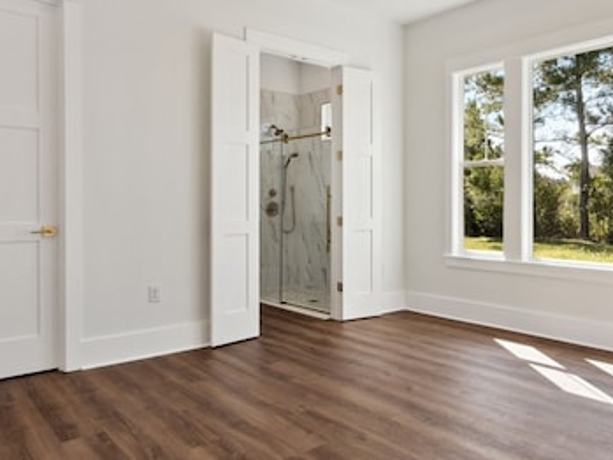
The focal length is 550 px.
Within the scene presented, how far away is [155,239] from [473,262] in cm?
278

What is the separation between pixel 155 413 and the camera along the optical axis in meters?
3.03

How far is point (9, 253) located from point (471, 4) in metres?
4.26

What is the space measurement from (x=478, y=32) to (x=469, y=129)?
3.00 ft

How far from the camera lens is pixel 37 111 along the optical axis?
3.74 m

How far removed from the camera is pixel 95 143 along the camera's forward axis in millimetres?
3876

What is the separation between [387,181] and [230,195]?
6.01 feet

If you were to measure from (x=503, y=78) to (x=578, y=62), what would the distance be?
727mm

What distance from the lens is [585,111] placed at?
4145mm

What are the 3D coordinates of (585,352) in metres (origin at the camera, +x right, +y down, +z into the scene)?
(2.07, 0.90, 3.89)

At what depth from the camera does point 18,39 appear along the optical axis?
3.65m

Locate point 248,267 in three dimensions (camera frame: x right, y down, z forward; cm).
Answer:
(-45, 30, 456)

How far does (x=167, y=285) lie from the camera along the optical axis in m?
4.24

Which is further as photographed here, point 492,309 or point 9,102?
point 492,309

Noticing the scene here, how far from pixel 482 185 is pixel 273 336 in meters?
2.36

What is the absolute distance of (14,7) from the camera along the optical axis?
3.61m

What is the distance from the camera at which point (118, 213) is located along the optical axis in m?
3.99

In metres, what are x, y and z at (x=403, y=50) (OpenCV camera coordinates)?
(1.04, -1.93, 5.62)

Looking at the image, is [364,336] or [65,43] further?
[364,336]

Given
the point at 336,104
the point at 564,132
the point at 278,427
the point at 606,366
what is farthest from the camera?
the point at 336,104

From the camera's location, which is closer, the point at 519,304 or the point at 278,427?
the point at 278,427

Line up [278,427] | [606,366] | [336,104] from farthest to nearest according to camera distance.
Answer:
1. [336,104]
2. [606,366]
3. [278,427]

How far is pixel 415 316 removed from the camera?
17.5ft
